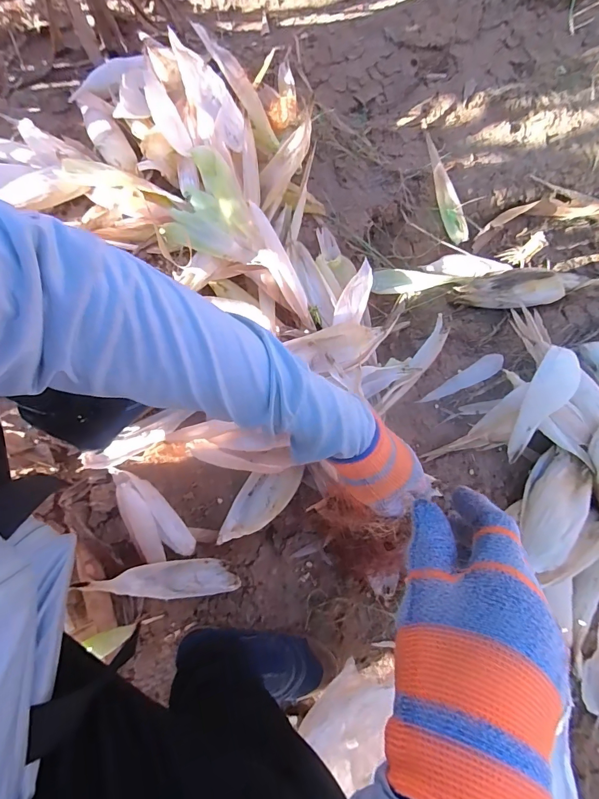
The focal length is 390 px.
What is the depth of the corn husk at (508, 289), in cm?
76.9
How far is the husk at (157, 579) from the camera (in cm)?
61.7
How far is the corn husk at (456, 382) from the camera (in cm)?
73.3
